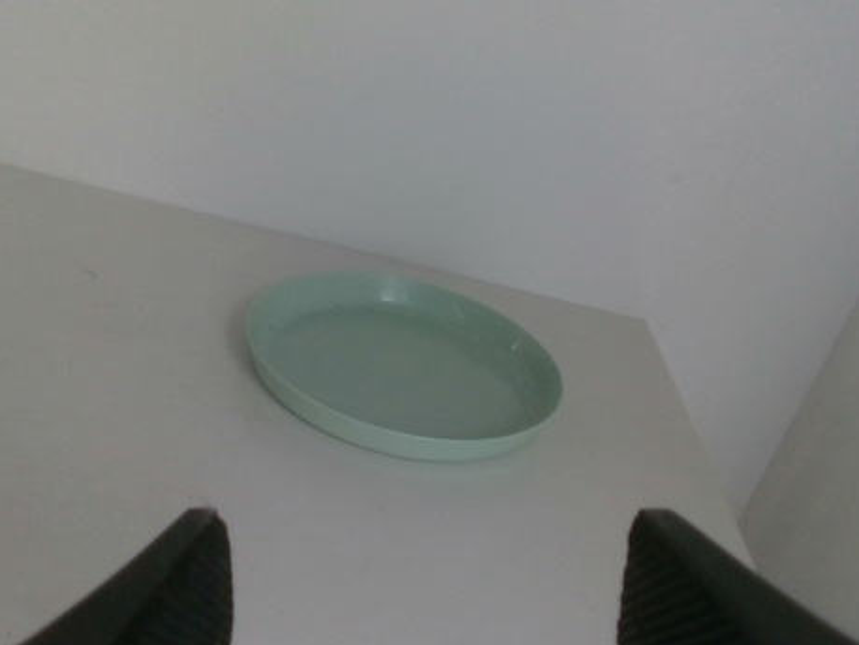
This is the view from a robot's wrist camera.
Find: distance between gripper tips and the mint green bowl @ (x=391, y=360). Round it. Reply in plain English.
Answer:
The fingertips are 16 inches from the mint green bowl.
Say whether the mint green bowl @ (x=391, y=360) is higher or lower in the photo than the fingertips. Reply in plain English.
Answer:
The mint green bowl @ (x=391, y=360) is higher in the photo.
